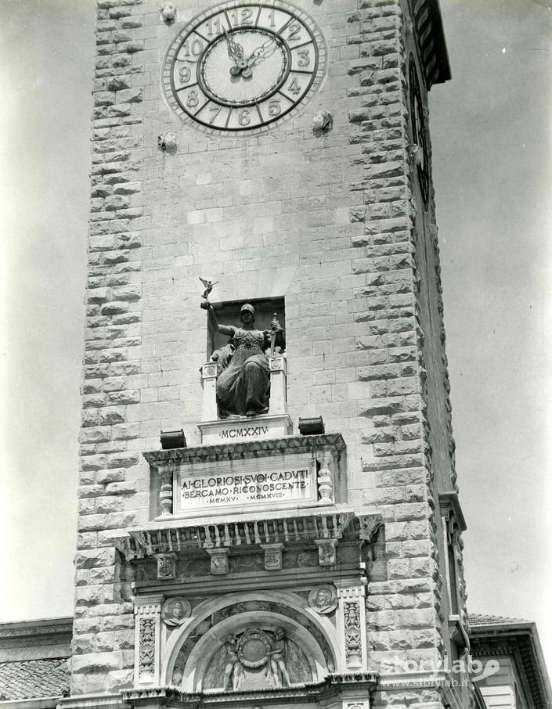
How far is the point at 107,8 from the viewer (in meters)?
24.9

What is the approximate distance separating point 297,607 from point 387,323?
4659mm

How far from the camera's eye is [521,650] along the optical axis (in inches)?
1252

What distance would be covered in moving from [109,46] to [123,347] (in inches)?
234

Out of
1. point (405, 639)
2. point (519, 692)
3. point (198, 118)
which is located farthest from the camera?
point (519, 692)

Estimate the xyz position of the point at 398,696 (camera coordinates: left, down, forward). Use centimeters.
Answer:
(-170, 471, 1900)

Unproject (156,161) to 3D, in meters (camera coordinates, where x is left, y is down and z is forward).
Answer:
(2.04, -3.29, 23.50)

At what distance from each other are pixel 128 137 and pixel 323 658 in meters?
9.70

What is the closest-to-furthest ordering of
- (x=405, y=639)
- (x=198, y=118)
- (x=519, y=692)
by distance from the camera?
1. (x=405, y=639)
2. (x=198, y=118)
3. (x=519, y=692)

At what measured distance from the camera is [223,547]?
65.9 feet

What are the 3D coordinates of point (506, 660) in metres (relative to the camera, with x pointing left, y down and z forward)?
(-5.38, 7.13, 32.06)

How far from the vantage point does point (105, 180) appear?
926 inches

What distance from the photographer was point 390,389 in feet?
68.7

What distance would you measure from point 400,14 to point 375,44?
75cm

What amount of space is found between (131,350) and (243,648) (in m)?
5.17

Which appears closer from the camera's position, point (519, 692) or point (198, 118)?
point (198, 118)

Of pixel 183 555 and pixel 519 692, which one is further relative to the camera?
pixel 519 692

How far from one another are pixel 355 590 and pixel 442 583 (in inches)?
75.0

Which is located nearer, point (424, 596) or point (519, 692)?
point (424, 596)

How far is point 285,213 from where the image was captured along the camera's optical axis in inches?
891

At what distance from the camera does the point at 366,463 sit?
20469 millimetres

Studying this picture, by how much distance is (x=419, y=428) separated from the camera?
2059cm

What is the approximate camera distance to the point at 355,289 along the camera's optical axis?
71.4 feet
